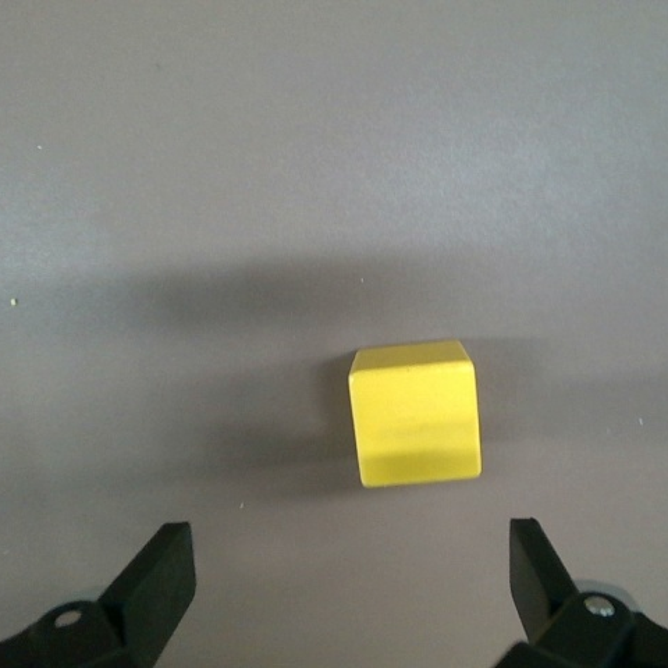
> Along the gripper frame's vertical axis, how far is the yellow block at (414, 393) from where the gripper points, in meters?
Up: 0.032 m.
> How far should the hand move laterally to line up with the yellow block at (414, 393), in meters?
Right: 0.021 m.
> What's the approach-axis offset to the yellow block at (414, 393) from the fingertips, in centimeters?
4.9 cm.
